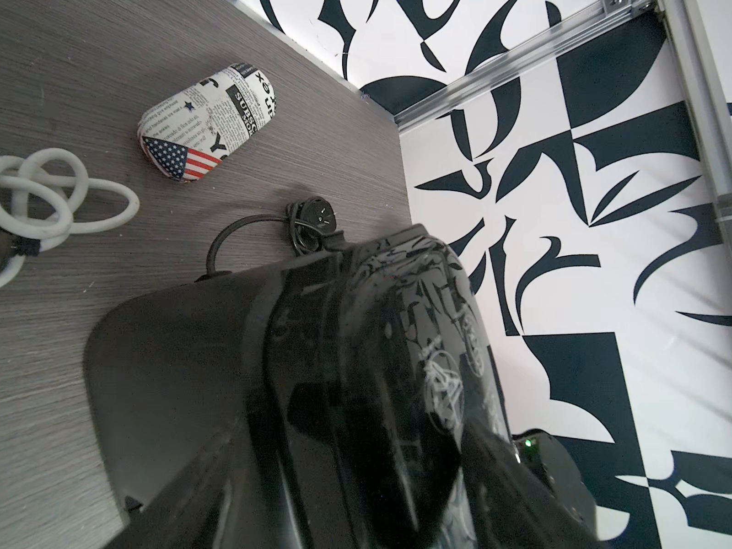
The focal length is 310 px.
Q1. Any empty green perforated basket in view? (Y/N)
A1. N

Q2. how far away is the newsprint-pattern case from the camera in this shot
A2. around 26.3 centimetres

